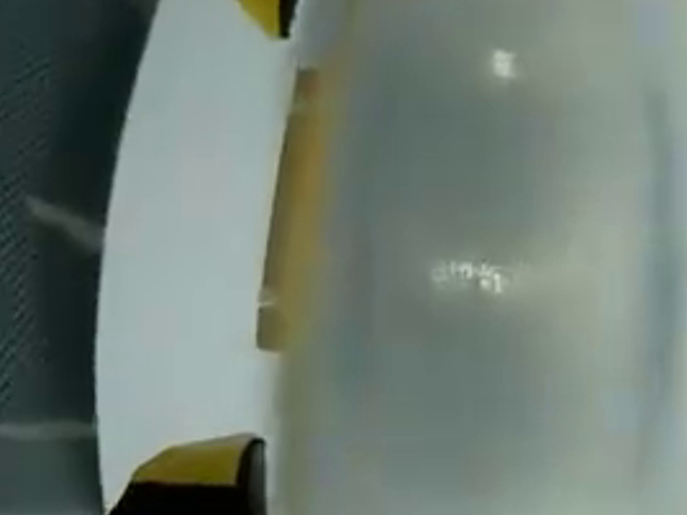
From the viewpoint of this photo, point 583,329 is 0.17 m away.
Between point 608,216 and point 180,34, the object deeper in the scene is point 180,34.
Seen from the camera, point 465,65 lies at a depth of 0.18 m.
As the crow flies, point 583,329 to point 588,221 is 0.04 m.
